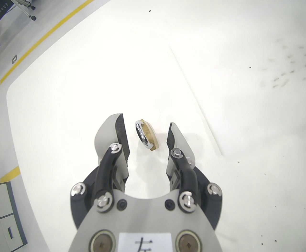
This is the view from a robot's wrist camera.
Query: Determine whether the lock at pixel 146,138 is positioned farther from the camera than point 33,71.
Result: no
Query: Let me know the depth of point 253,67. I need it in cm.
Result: Point 253,67 sits about 15.6 centimeters away.
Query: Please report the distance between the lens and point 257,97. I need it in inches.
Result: 6.0 inches from the camera.
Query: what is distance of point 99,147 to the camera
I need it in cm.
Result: Somewhere near 8.9 centimeters.
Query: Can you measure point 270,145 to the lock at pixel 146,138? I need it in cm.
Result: Best guess: 17.3 centimeters.
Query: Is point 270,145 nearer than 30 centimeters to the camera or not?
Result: yes
